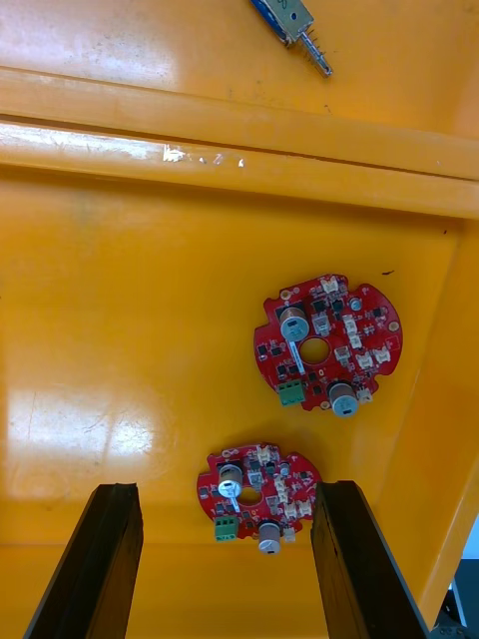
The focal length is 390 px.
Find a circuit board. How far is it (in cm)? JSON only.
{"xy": [363, 333], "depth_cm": 24.0}
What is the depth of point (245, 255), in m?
0.231
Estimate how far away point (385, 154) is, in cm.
15.7
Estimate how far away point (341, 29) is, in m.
0.196
